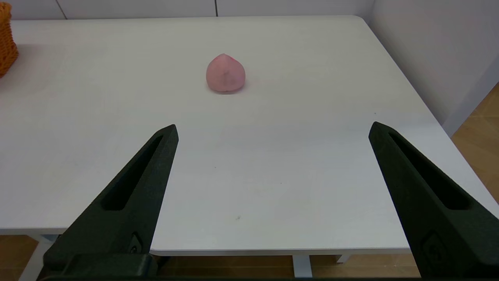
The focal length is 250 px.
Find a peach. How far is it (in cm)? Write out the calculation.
Position in the image: (226, 73)
Endpoints: (206, 73), (245, 73)
Span in pixels = 245 - 206 = 39 px
Real span: about 6.4 cm
Distance from the camera = focal length * real span / span in pixels = 250 * 6.4 / 39 = 41.0 cm
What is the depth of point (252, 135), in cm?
34.3
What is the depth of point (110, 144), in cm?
33.6
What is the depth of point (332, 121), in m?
0.359
